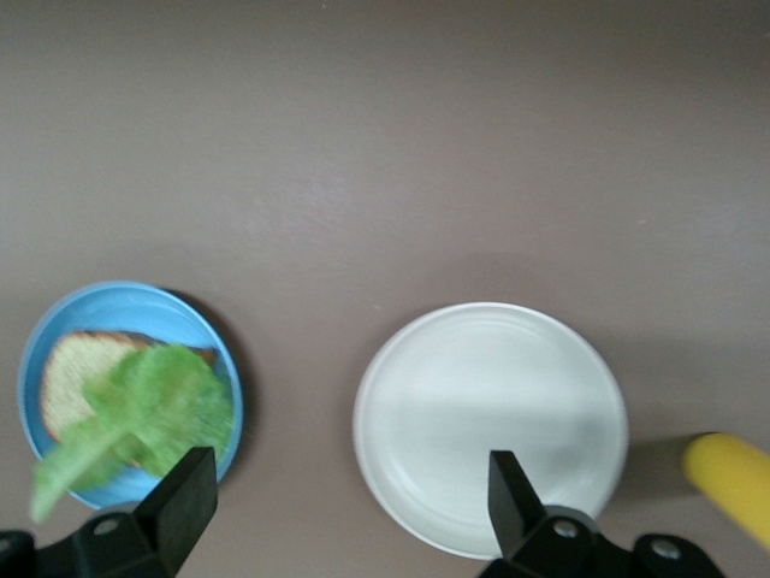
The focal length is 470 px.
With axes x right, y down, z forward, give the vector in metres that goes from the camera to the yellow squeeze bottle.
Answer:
(0.232, 0.121, 0.317)
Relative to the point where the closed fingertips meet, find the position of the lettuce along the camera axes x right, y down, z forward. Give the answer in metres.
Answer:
(-0.165, 0.028, 0.196)
